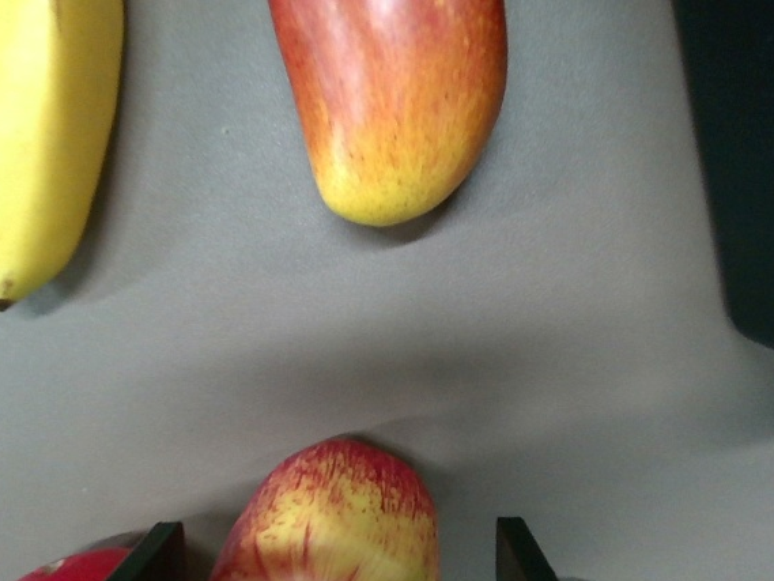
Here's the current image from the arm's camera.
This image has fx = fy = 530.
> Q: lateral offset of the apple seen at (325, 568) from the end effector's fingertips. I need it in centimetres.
0.3 cm left
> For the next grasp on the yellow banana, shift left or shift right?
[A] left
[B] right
[A] left
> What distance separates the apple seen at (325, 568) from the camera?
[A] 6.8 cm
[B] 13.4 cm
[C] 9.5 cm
[B] 13.4 cm
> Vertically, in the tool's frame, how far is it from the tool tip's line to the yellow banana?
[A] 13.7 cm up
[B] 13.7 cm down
[A] 13.7 cm up
